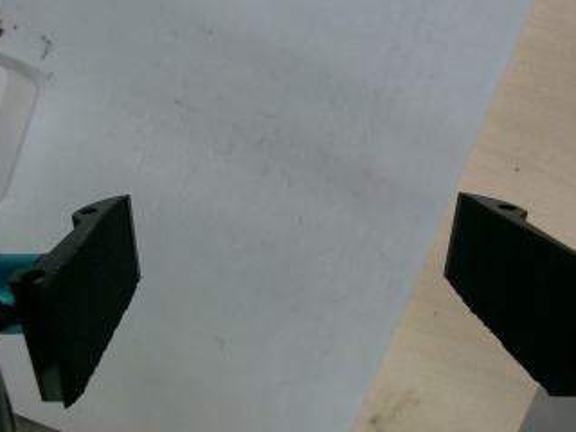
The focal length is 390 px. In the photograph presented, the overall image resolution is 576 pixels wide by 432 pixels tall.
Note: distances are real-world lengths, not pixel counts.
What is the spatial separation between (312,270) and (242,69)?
13.6 cm

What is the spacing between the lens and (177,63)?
0.243 metres

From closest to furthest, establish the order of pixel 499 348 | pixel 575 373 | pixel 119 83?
pixel 575 373
pixel 119 83
pixel 499 348

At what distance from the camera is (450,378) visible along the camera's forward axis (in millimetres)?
280

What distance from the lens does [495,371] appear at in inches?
11.08

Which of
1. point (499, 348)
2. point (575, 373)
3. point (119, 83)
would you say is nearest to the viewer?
point (575, 373)

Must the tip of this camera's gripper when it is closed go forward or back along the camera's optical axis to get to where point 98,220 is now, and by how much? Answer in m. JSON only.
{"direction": "back", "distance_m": 0.033}

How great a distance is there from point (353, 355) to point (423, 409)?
6.9 centimetres

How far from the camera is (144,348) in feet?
0.829

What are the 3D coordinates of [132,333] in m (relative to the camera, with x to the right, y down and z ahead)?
(-0.104, 0.078, 0.251)

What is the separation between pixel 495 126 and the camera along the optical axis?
27.1 cm

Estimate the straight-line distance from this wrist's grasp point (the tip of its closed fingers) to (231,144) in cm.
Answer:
14.9

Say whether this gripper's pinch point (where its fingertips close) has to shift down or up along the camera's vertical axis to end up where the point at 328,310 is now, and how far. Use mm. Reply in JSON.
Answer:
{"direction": "down", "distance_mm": 55}

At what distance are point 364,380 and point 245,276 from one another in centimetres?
10.5

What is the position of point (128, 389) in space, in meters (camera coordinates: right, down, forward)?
(-0.107, 0.117, 0.254)

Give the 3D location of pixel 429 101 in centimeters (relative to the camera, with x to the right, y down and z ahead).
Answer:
(8.8, -7.2, 25.4)

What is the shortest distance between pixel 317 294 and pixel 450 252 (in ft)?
0.497

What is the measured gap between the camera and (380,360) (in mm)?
263

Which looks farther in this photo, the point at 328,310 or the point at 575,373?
the point at 328,310

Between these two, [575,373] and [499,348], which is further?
[499,348]

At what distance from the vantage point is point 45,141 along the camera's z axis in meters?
0.241

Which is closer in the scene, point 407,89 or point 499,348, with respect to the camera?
point 407,89

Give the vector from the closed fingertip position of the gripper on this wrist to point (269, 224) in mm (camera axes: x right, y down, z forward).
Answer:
(-11, -1, 140)

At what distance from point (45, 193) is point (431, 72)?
259 millimetres

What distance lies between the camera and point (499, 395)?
0.283 meters

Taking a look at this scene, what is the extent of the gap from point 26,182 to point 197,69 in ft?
0.441

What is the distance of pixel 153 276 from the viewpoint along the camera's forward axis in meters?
0.250
